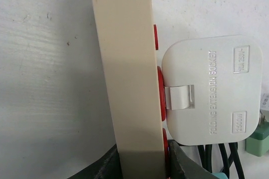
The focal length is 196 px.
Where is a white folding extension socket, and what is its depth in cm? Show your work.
Location: (211, 86)
Edge pixels: (210, 38), (218, 143)
Size in the image = sqrt((218 - 210)**2 + (143 - 38)**2) = 105 px
Physical size ~ 6.2 cm
Depth = focal length * physical size / size in the image = 196 * 6.2 / 105 = 11.6 cm
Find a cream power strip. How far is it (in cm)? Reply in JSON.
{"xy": [133, 91], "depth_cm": 10.4}
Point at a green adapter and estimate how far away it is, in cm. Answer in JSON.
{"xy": [259, 139], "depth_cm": 29.0}
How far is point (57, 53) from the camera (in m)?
0.128
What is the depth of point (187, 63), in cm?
10.5
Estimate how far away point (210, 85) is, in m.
0.108
